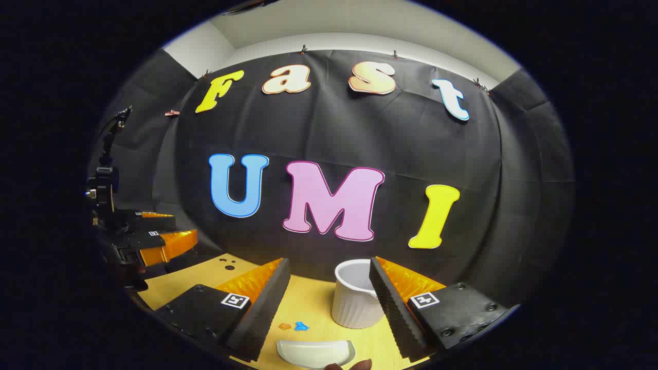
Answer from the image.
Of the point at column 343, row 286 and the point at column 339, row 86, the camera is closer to the point at column 343, row 286.
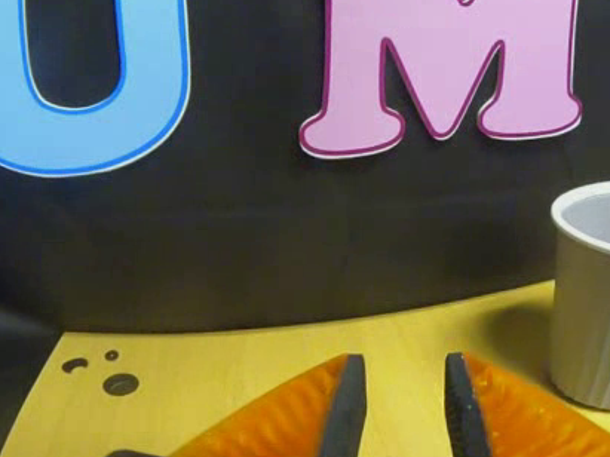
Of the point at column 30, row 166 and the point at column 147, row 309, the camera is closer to the point at column 30, row 166.
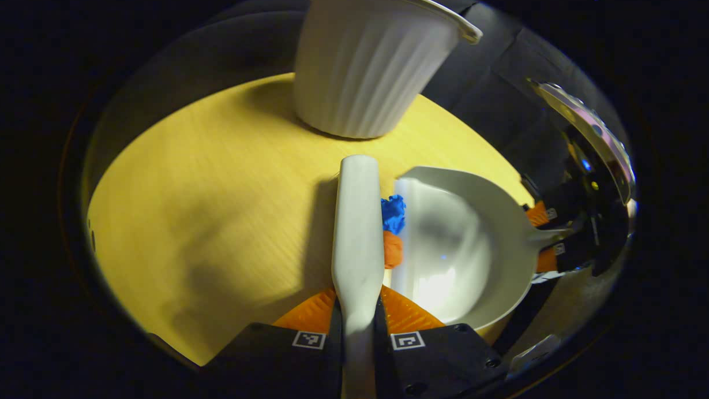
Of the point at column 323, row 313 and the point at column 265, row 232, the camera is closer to the point at column 323, row 313.
